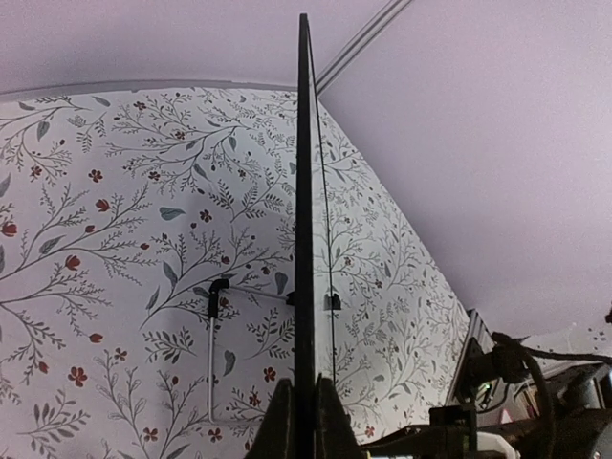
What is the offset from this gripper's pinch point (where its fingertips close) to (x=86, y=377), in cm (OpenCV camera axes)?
(-18.3, 7.6, 11.8)

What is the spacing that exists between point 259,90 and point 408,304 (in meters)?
0.514

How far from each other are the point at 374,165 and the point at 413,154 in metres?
0.111

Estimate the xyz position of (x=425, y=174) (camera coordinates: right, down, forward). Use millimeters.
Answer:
(295, -123, 747)

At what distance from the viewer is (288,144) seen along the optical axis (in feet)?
1.927

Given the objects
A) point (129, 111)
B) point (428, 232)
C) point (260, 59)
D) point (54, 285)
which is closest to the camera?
point (54, 285)

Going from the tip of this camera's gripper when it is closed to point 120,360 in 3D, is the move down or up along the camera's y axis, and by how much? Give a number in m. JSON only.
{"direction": "down", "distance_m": 0.067}

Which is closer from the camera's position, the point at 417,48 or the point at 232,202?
the point at 232,202

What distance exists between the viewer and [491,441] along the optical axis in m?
0.186

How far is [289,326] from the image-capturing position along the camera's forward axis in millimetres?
379

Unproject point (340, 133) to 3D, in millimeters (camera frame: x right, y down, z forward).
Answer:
(92, -223, 767)

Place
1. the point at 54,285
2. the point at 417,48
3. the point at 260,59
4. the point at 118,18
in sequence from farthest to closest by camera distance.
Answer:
the point at 417,48 > the point at 260,59 > the point at 118,18 > the point at 54,285

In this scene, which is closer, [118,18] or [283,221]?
[118,18]

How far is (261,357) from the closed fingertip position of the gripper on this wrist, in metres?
0.262

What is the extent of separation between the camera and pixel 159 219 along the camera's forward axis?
34.1 centimetres

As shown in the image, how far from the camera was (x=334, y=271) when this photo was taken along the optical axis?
485mm

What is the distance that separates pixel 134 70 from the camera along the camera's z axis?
16.23 inches

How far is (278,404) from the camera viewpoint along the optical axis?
0.245 feet

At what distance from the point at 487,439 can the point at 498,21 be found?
76.1 centimetres

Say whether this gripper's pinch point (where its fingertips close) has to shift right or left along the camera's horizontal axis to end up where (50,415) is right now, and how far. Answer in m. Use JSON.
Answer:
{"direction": "left", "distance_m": 0.202}

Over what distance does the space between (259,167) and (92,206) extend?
0.878 ft

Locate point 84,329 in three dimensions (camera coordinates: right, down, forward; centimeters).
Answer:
(-19.1, 9.1, 23.2)

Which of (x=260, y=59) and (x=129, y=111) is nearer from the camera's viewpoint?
(x=129, y=111)

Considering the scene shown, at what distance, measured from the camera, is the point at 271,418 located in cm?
6.9

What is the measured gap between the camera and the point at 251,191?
460 mm

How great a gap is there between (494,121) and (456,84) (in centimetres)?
12.1

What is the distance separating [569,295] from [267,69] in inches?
34.53
